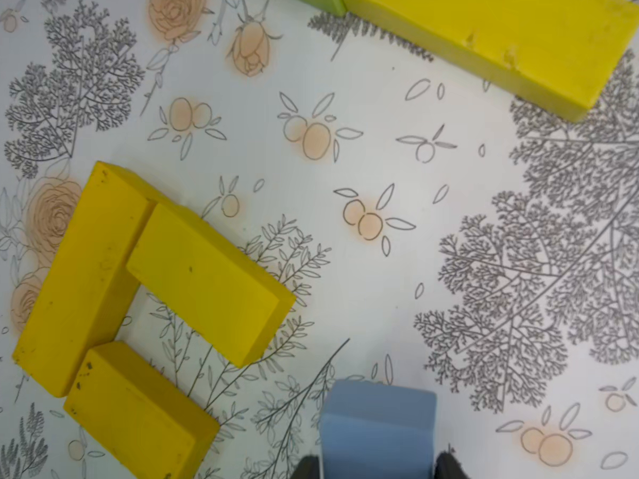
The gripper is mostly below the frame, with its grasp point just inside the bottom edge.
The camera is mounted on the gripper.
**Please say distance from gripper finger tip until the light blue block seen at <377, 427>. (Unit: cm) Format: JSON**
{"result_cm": 2}

